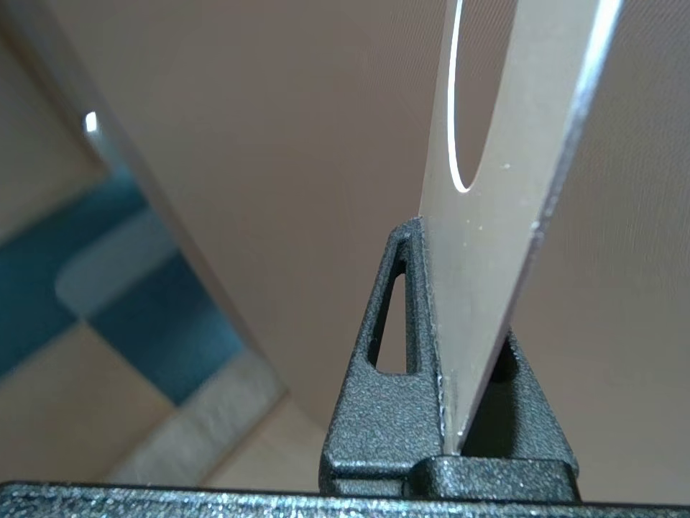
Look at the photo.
From where the picture was taken, the spot at pixel <42, 365> is about 1.57 m away.
Comparing the spot at pixel <210, 37> with the spot at pixel <175, 89>, the nearer to the camera is the spot at pixel <210, 37>.
From the camera's viewpoint, the farther of the spot at pixel <367, 253> and the spot at pixel <28, 303> is the spot at pixel <28, 303>.
From where the picture was taken, the spot at pixel <6, 436> is about 1.39 m away.
The range from the camera to the spot at pixel <12, 267> is 2.07 m.
